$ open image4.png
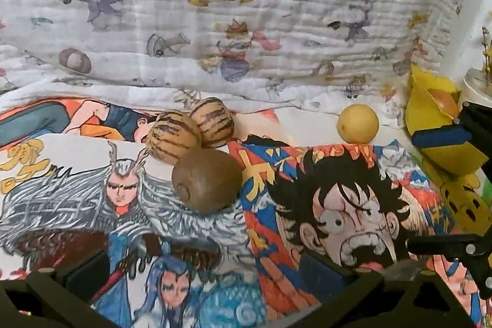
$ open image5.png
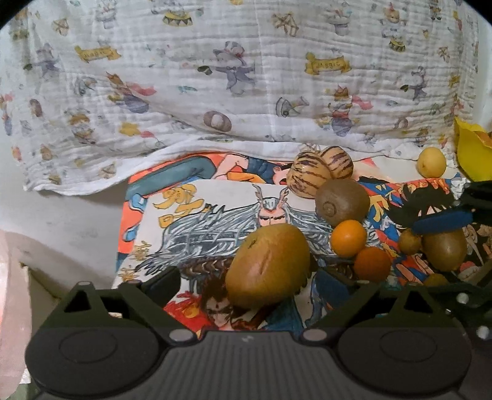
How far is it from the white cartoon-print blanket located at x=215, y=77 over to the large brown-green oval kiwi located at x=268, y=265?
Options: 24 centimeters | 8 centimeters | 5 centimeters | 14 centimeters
24 centimeters
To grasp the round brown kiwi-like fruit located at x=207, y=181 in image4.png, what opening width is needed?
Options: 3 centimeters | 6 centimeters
6 centimeters
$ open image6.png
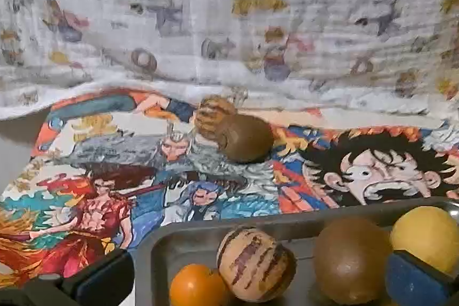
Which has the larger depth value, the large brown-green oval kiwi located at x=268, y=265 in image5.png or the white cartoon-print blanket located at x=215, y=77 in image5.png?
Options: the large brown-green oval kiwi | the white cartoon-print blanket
the white cartoon-print blanket
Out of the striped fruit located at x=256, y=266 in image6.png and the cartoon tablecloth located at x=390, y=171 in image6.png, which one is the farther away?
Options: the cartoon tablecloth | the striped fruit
the cartoon tablecloth
